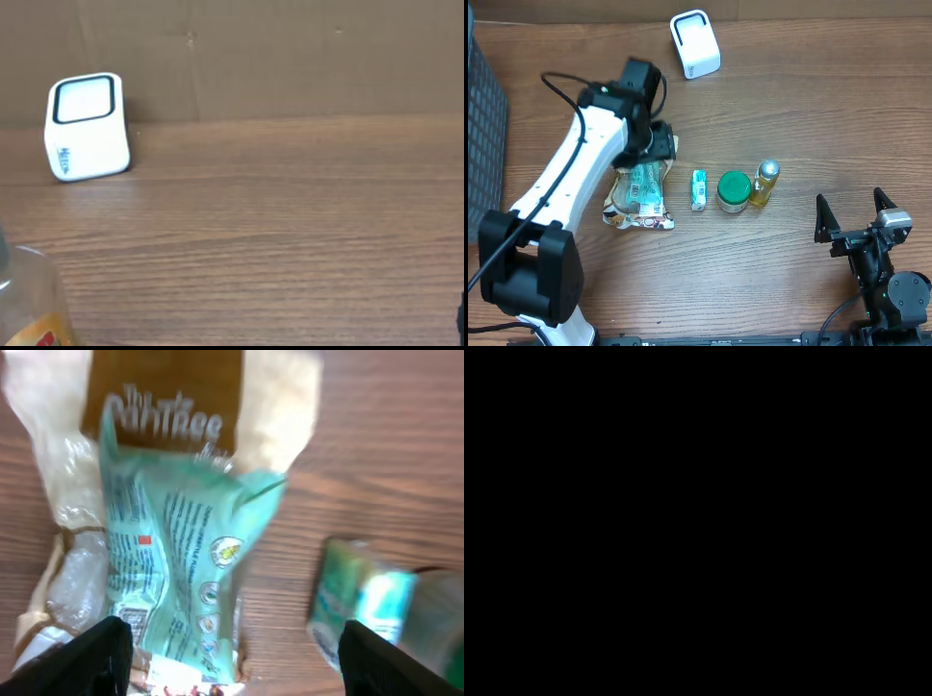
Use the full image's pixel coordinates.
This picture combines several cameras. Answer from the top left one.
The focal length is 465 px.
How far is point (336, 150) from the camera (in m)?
0.535
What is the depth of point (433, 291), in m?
0.329
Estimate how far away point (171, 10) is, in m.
0.594
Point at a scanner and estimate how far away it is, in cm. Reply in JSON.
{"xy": [89, 127], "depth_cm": 51.8}
